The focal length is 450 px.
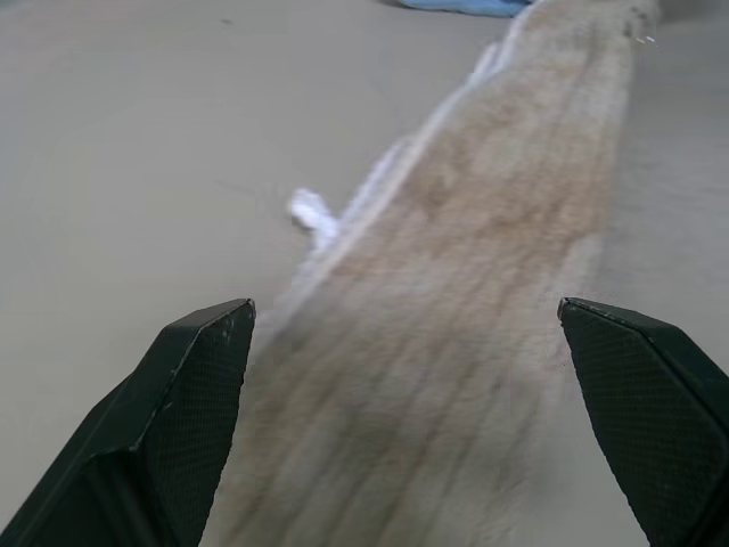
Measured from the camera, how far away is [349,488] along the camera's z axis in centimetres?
13.5

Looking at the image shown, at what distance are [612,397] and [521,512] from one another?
63 mm

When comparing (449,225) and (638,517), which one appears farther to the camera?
(449,225)

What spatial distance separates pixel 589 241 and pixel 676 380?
5.77 inches

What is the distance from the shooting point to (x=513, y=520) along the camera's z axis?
127 mm

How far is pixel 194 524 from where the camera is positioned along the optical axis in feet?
0.223

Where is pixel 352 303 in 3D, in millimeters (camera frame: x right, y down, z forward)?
(-5, 12, 181)

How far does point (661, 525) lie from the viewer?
0.068 metres

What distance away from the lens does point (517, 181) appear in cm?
21.6

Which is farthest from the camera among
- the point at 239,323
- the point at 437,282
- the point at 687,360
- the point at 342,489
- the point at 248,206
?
the point at 248,206

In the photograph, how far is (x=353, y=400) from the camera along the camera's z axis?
6.02 inches

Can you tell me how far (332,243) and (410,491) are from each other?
11.1cm

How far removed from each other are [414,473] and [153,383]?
3.78 inches

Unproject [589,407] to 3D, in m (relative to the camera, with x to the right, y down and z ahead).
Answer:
(0.047, 0.028, 0.094)

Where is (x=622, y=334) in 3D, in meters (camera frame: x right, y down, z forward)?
(0.046, 0.011, 0.080)

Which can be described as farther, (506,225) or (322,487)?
(506,225)

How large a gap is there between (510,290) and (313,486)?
0.101 meters

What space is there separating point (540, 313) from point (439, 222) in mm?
62

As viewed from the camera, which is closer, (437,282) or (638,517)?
(638,517)

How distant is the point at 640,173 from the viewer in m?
0.228

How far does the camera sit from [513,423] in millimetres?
142

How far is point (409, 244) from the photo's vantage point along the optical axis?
0.199 metres

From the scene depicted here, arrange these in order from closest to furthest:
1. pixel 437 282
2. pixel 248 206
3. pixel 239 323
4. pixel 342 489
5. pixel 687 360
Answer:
1. pixel 687 360
2. pixel 239 323
3. pixel 342 489
4. pixel 437 282
5. pixel 248 206
